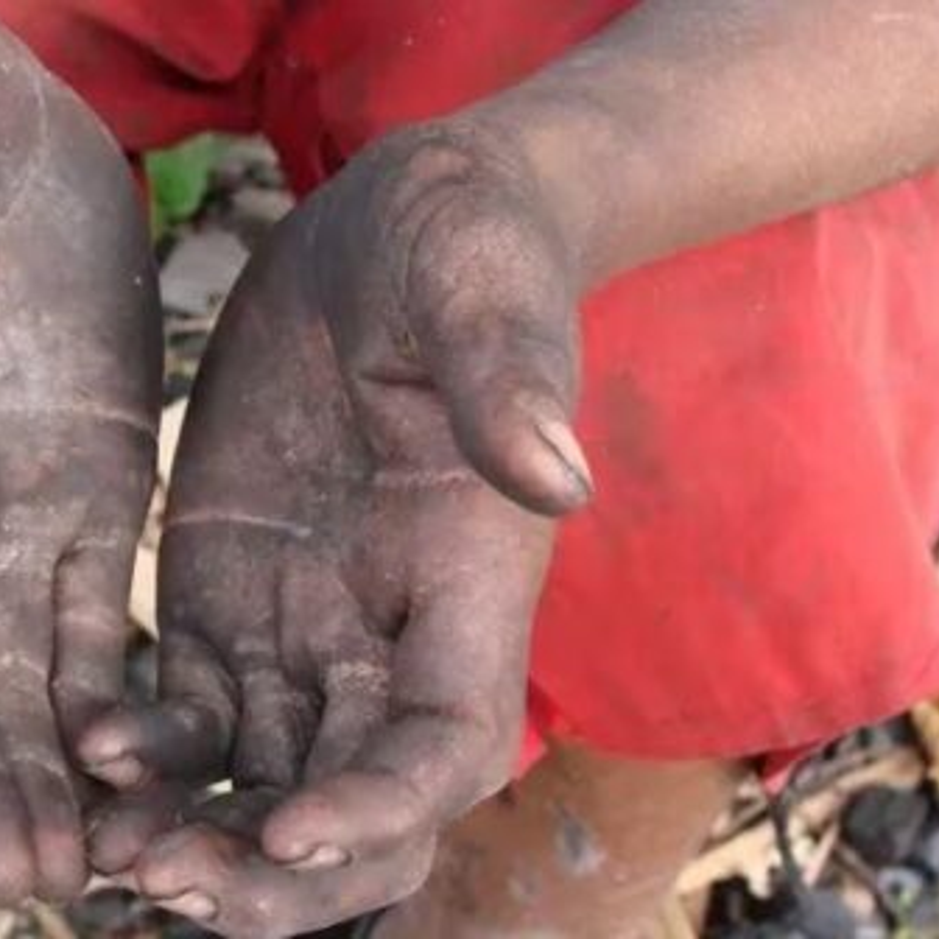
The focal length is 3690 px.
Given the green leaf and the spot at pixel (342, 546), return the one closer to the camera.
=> The spot at pixel (342, 546)
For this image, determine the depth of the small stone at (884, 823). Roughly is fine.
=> 85 cm
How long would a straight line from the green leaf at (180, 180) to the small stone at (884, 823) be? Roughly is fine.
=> 22 cm
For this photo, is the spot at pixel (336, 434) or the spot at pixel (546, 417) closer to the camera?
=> The spot at pixel (546, 417)
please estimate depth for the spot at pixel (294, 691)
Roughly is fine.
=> 57 cm
